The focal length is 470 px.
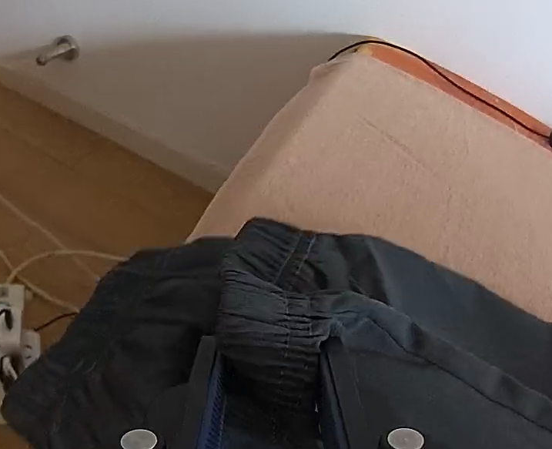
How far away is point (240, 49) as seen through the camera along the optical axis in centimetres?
58.7

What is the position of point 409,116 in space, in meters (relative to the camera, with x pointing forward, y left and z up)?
(0.383, -0.112, 0.090)

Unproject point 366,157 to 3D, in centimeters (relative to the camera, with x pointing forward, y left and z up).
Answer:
(32.4, -6.3, 4.6)

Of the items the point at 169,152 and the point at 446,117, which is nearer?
the point at 446,117

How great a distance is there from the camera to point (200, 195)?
0.735 metres

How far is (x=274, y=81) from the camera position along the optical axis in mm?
602

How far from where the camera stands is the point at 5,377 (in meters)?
0.374

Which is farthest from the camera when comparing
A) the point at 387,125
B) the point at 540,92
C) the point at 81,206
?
the point at 81,206

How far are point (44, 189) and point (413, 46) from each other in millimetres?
543

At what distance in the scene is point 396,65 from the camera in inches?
19.23

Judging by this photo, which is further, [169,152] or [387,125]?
[169,152]

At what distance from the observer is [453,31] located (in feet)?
1.591

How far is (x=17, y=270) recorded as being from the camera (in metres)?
0.548

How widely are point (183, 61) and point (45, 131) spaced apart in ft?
0.942

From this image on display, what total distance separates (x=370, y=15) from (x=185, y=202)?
1.257ft

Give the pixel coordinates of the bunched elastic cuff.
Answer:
(269,326)

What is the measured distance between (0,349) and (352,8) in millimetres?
520

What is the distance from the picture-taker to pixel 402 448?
0.241 feet
